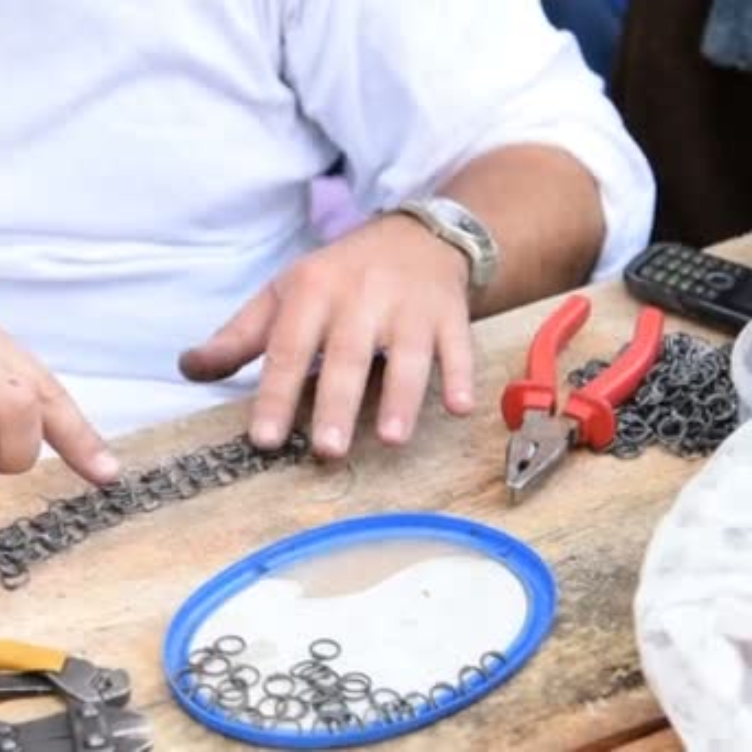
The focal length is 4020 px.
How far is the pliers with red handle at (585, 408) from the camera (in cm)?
162.3
